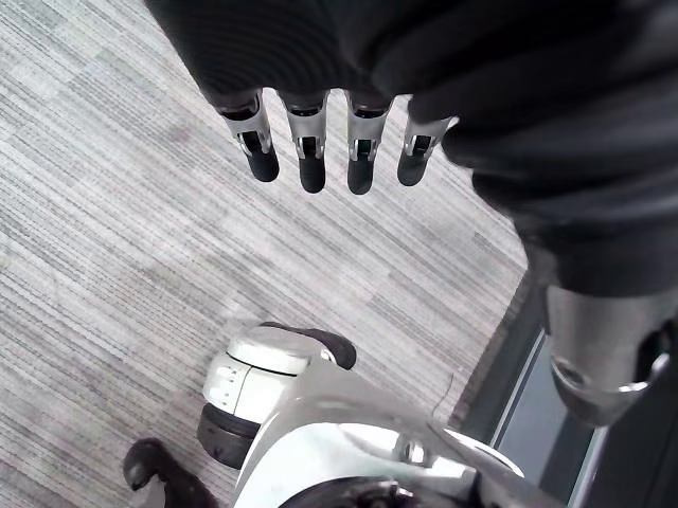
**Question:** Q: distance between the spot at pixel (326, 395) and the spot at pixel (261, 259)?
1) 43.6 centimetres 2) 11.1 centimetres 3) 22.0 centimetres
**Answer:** 1

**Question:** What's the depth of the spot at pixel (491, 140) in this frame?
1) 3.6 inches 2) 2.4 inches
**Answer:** 2

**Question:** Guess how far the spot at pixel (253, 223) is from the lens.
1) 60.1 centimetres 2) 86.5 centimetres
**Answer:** 1

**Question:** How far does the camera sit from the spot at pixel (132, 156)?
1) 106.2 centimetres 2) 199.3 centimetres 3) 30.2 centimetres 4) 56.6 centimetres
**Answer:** 4

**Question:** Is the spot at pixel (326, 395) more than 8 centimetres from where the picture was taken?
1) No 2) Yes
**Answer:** 2

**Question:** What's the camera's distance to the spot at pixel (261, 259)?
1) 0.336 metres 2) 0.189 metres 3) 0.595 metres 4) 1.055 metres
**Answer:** 3

